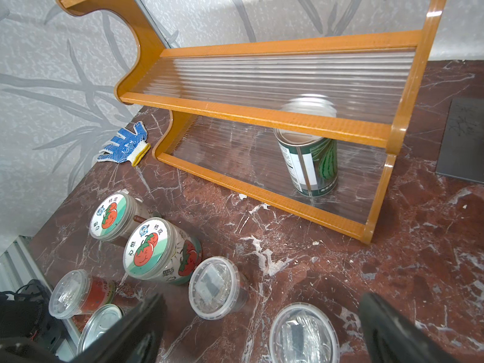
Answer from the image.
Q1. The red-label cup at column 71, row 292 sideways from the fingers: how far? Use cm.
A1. left 32.0 cm

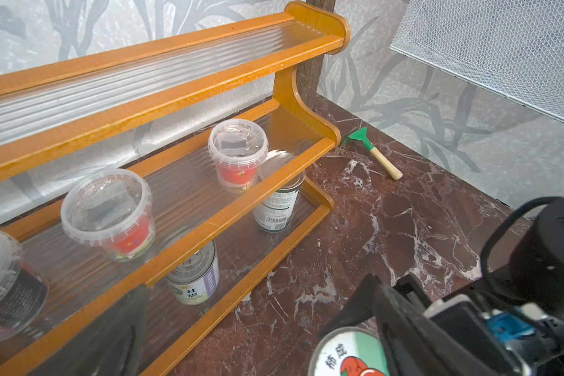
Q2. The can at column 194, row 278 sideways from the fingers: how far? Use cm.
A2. left 7.9 cm

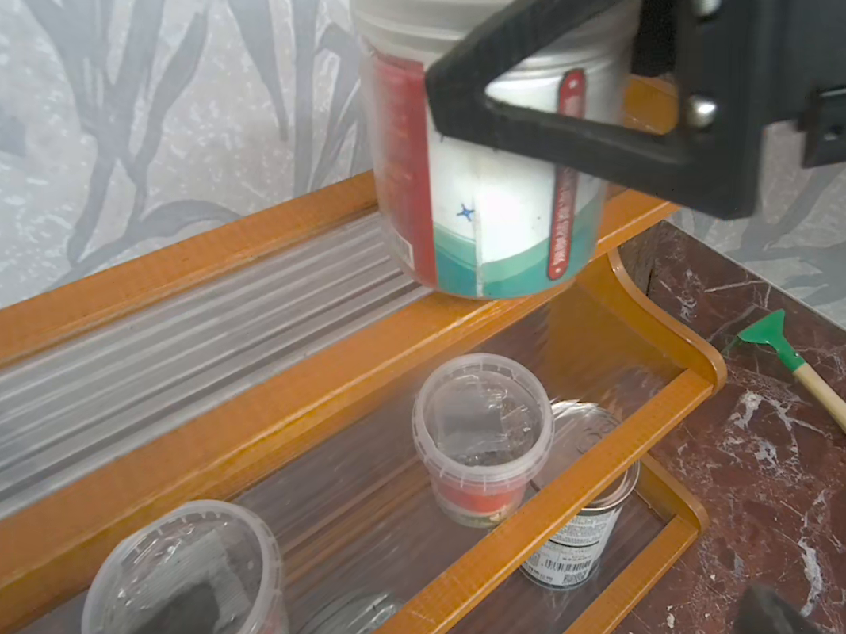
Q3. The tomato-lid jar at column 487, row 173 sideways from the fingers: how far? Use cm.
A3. right 0.5 cm

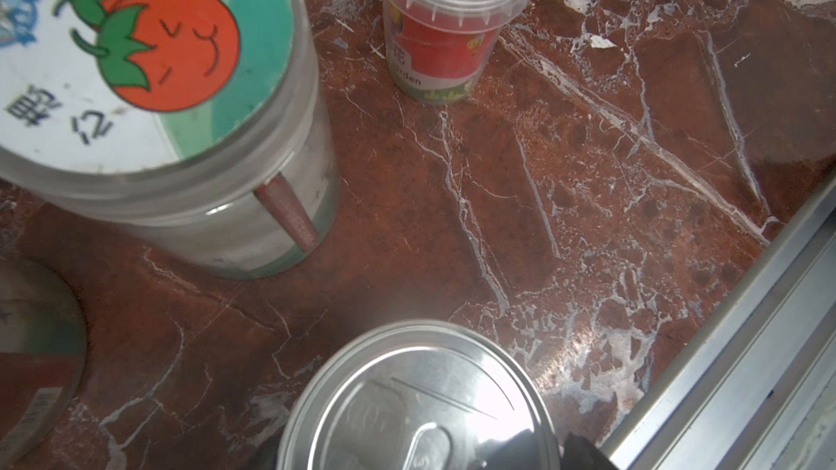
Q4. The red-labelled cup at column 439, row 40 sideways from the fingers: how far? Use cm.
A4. right 0.7 cm

